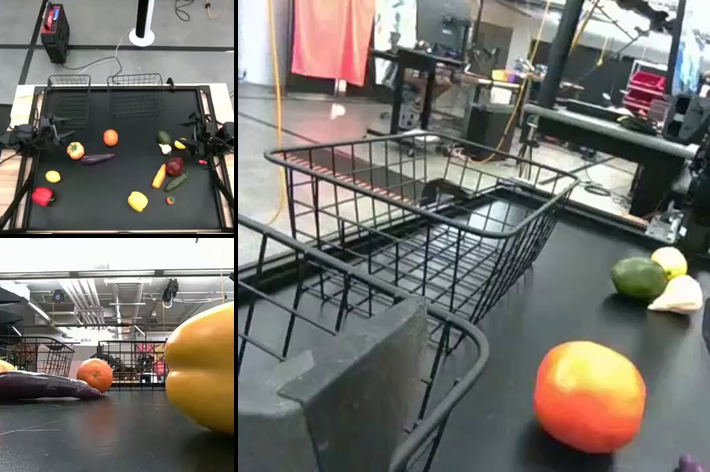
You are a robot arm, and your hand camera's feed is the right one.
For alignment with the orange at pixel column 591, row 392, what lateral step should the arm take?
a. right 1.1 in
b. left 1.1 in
a
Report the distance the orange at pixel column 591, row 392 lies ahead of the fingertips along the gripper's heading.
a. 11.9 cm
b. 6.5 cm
a
